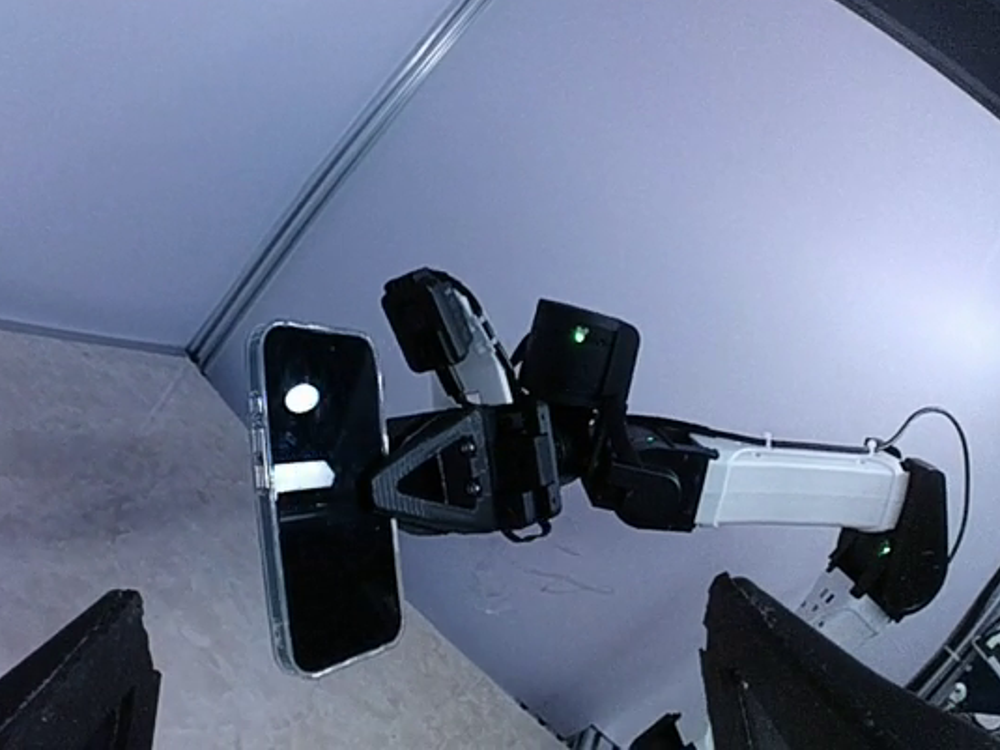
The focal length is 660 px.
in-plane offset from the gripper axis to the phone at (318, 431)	1.7 inches to the left / 3.2 inches down
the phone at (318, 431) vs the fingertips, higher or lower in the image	higher
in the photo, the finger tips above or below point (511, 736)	above
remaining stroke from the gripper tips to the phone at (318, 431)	6.2 inches
